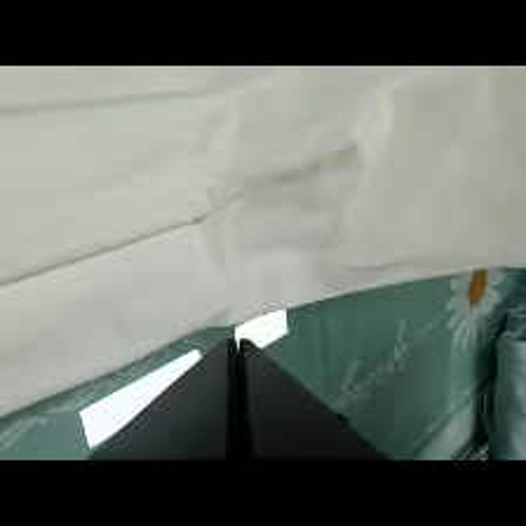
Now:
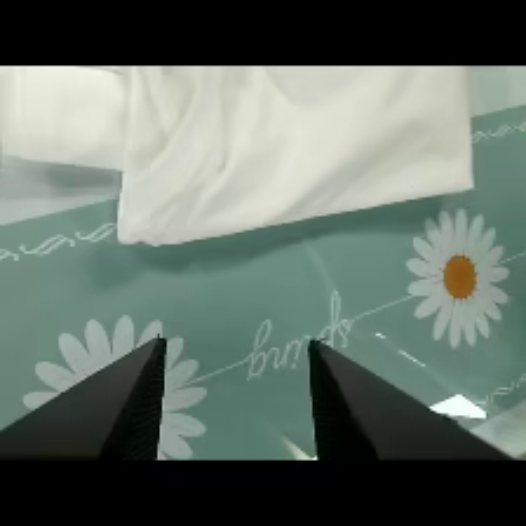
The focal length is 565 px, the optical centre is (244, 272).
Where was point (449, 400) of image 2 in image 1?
out of view
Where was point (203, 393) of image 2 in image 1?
out of view
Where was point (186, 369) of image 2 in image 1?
out of view
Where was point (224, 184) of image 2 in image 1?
out of view
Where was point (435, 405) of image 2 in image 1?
out of view
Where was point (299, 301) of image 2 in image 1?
out of view
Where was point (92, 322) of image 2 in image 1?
out of view
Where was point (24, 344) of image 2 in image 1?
out of view
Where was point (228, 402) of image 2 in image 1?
out of view
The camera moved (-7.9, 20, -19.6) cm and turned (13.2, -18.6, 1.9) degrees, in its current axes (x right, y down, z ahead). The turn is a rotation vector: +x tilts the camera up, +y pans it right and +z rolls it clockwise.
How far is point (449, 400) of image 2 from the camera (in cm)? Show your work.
Match in image 1: out of view, so can't triangulate
Estimated depth ≈ 48.0 cm
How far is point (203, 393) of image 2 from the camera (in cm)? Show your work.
Match in image 1: out of view, so can't triangulate
Estimated depth ≈ 38.5 cm
